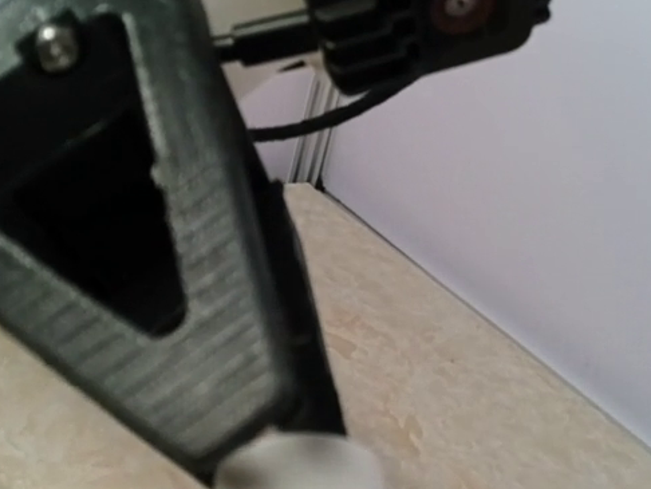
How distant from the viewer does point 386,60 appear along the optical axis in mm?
149

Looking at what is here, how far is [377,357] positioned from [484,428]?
11.8cm

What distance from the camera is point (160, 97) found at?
0.088m

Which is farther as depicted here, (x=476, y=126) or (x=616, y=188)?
(x=476, y=126)

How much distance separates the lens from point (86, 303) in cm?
7.8

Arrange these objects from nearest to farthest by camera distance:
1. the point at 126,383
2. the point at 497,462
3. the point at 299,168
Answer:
the point at 126,383
the point at 497,462
the point at 299,168

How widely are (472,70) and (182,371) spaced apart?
29.53 inches

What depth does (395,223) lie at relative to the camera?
35.19 inches

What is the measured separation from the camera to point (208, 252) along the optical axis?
8.0cm

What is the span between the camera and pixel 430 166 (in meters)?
0.836

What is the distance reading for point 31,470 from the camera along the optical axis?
1.342ft

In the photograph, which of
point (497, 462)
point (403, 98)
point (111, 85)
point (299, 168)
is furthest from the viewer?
point (299, 168)

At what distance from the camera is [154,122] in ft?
0.285

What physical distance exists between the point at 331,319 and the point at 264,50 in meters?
0.526

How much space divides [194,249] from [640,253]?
2.080ft

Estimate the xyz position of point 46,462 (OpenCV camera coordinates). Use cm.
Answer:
(-18.4, 14.4, 41.8)

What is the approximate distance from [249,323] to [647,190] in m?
0.629

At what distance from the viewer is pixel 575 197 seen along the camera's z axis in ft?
2.233

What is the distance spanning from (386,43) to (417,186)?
28.30 inches

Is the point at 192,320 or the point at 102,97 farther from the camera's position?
the point at 102,97

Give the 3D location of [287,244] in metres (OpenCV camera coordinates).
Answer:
(-0.008, 0.000, 0.137)

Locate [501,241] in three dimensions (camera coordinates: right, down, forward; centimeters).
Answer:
(19.9, -0.3, 76.0)
